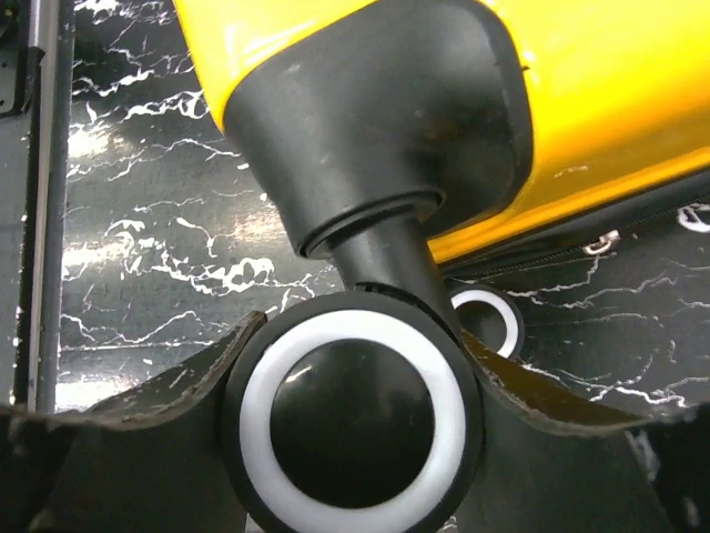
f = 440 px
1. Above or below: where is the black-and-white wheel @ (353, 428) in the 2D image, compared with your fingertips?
Below.
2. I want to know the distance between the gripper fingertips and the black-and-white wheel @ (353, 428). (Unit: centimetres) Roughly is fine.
6 centimetres.
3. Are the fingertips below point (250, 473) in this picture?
No.
